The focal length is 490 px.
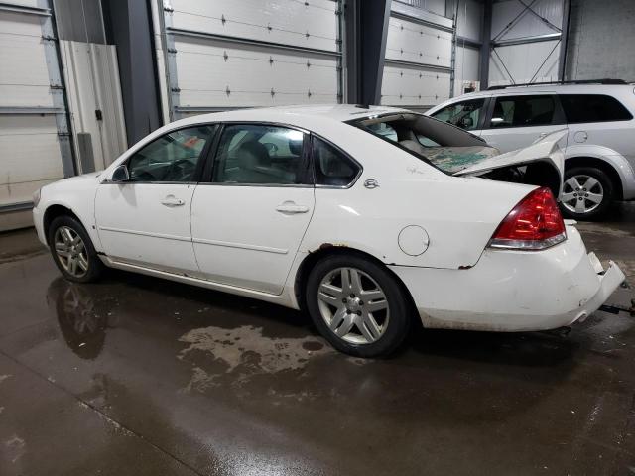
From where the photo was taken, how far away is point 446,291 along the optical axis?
2.50 m

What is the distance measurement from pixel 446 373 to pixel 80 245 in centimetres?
323

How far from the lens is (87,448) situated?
2252 mm

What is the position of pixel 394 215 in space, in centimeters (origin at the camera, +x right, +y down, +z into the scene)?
(40, -12, 255)

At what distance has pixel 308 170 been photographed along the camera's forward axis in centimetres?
289

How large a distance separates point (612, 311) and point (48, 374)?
331cm

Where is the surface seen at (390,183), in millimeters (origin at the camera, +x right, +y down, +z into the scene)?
(390, -289, 2621)

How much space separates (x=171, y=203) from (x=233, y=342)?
1.05 meters

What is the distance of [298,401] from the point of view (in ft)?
8.35

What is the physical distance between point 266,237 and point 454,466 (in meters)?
1.59

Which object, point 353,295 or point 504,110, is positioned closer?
point 353,295

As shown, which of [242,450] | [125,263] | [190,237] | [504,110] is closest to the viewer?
[242,450]

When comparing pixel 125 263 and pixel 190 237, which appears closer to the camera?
pixel 190 237

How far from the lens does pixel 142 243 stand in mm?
3656

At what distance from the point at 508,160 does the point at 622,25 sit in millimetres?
16238

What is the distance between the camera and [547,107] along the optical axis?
6195 mm

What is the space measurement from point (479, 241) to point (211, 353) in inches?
69.0

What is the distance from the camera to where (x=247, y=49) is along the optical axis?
30.4 feet

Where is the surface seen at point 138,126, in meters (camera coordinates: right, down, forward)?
(-2.81, -1.75, 7.70)

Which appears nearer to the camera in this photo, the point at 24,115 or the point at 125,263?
the point at 125,263

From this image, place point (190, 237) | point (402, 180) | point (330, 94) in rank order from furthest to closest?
point (330, 94) → point (190, 237) → point (402, 180)

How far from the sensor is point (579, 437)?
85.4 inches

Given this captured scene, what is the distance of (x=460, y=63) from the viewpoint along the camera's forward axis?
16578mm
